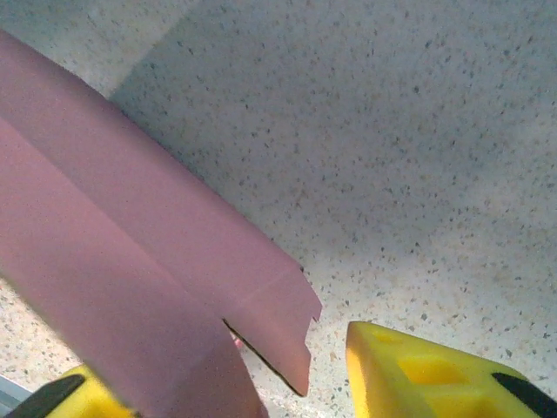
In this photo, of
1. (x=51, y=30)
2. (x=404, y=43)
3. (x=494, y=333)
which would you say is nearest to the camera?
(x=494, y=333)

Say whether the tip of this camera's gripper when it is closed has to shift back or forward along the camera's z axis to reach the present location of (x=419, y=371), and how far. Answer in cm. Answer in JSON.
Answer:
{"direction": "back", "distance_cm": 2.2}

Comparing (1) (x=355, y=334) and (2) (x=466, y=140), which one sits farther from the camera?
(2) (x=466, y=140)

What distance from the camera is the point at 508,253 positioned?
0.663ft

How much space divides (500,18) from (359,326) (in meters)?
0.235

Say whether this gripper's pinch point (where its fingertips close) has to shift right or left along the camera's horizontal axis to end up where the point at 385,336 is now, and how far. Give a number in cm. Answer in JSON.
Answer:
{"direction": "right", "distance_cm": 2.3}

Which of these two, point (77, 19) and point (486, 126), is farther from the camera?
point (77, 19)

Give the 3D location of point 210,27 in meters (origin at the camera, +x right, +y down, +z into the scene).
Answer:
(-0.051, -0.136, 0.249)

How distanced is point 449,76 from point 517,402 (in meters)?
0.214

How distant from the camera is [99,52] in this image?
0.263 metres

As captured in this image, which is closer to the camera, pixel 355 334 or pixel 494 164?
pixel 355 334

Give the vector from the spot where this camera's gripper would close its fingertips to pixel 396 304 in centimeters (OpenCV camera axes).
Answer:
(7.1, 2.2, 11.7)

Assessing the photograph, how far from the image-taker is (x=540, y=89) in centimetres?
20.8

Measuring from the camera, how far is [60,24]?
0.271 metres

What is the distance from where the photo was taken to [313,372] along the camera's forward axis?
0.213 meters

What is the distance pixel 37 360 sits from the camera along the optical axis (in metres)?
0.246

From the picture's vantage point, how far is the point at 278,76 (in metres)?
0.237

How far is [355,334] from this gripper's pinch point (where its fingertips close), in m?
0.020

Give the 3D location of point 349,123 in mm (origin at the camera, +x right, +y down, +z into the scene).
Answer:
(46, -59, 225)

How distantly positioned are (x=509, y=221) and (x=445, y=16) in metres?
0.139

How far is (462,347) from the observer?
0.201m

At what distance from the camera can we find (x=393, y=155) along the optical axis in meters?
0.219

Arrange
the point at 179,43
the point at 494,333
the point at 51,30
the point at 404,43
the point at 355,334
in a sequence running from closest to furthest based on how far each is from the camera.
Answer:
the point at 355,334 < the point at 494,333 < the point at 404,43 < the point at 179,43 < the point at 51,30

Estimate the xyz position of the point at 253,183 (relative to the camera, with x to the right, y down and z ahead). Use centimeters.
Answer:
(-1.8, -2.0, 23.2)

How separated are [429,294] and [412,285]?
11 millimetres

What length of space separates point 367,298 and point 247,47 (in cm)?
19.1

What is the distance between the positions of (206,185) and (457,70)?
0.593ft
